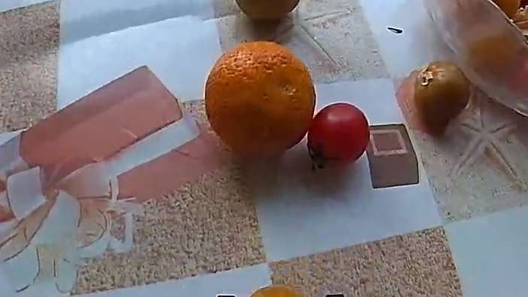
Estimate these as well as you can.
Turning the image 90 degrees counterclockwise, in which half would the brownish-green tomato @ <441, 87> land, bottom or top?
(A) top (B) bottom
(A) top
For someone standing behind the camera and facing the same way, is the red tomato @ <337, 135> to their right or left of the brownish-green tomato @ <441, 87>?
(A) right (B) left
(B) left
